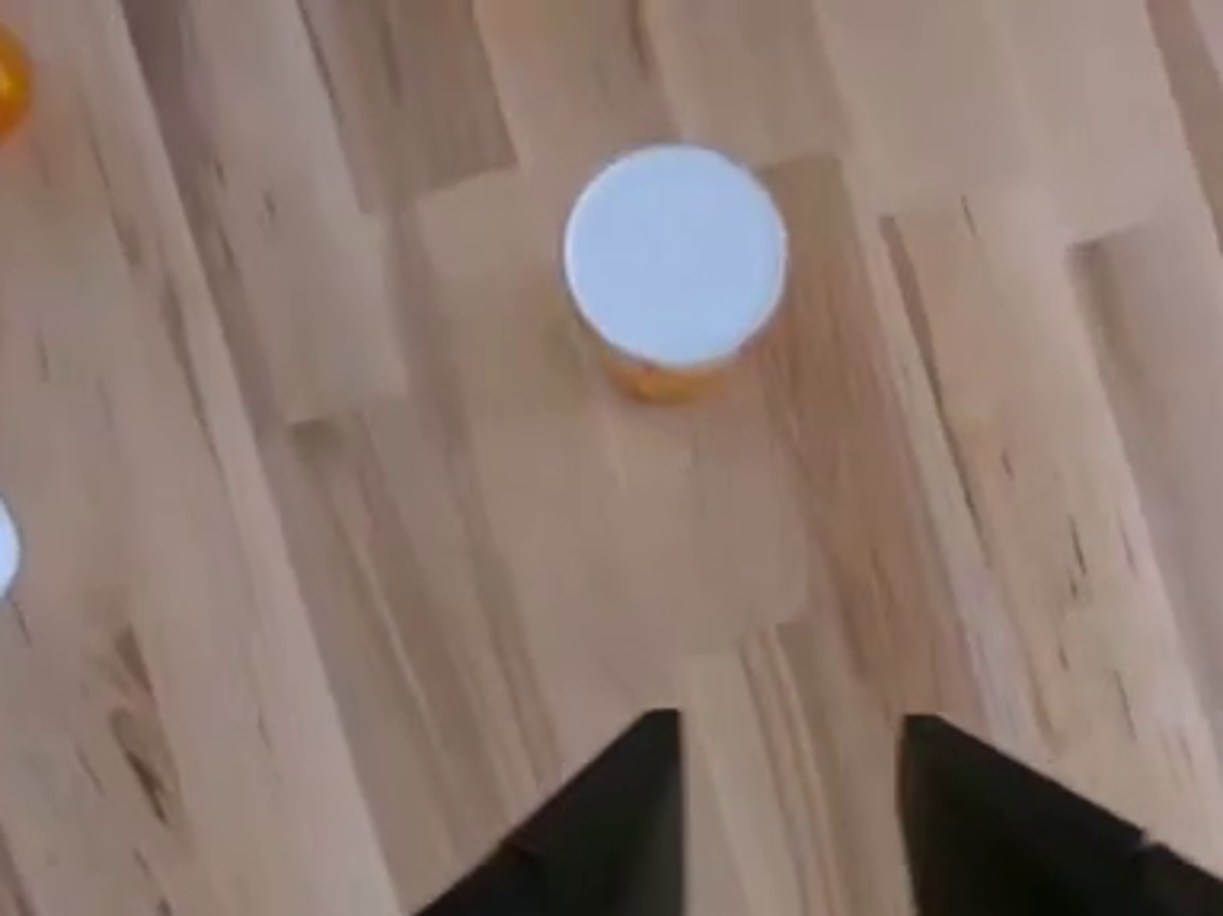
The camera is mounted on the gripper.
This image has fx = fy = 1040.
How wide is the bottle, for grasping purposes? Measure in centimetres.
4.6 centimeters
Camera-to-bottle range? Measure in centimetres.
21.1 centimeters
